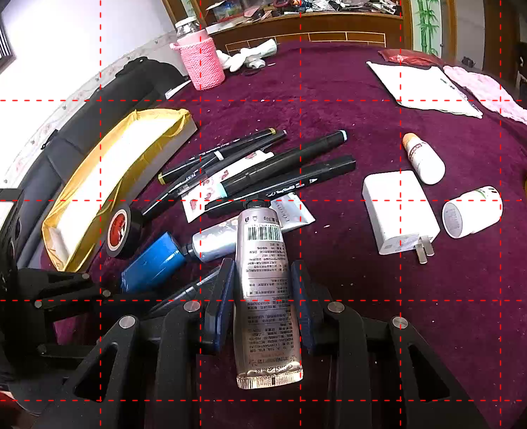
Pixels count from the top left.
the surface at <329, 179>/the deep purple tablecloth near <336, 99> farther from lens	The deep purple tablecloth near <336, 99>.
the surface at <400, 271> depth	130 mm.
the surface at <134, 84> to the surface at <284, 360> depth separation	930 mm.
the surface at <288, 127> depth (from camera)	258 mm.
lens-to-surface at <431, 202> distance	150 mm.
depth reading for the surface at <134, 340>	55 mm.
